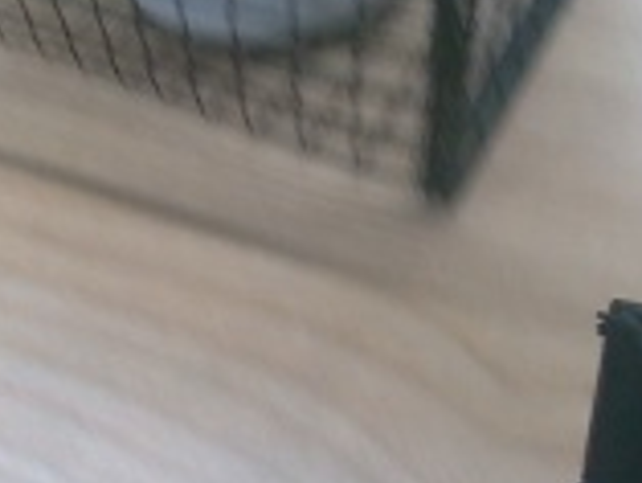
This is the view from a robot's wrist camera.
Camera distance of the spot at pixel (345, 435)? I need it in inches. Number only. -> 6.2
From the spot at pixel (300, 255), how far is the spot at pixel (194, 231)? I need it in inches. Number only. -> 0.9
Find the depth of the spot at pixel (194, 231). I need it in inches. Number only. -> 7.5
